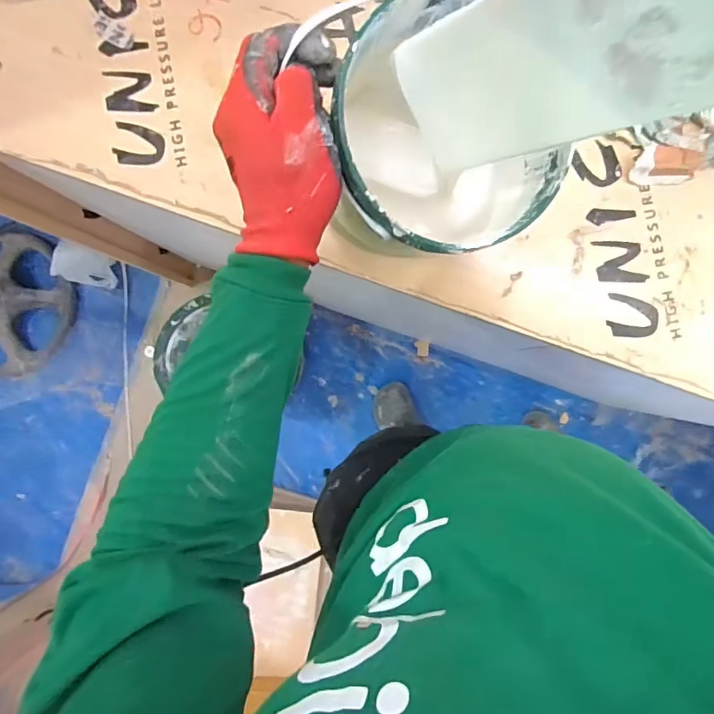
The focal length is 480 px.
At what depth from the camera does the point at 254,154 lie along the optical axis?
0.288m

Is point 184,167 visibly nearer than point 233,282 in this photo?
No

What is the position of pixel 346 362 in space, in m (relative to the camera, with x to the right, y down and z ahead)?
(-0.026, 0.013, 1.438)

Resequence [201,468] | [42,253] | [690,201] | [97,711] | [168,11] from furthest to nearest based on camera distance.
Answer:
[42,253], [168,11], [690,201], [201,468], [97,711]

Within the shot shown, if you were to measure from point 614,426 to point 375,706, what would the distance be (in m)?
1.362

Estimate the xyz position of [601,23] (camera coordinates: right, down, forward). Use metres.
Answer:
(0.113, -0.154, 0.206)

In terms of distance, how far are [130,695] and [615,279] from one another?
1.800 feet

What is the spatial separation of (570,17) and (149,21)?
1.787 ft

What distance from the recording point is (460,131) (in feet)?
1.022

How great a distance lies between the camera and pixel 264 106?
284mm

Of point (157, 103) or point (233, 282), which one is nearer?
point (233, 282)

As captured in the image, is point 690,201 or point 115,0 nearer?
point 690,201

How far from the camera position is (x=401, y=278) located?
53.8 cm

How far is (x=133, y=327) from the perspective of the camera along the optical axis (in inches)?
59.41

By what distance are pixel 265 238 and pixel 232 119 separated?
0.072m

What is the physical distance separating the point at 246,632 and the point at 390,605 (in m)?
0.103

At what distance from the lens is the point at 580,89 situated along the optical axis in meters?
0.234

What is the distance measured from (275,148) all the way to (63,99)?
1.495 ft

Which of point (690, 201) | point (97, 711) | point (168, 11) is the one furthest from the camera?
point (168, 11)

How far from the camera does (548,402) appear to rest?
1384 mm

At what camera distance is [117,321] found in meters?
1.490

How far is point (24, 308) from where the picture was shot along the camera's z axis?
145.9cm

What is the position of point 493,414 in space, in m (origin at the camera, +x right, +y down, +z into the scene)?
(0.408, 0.169, 1.401)
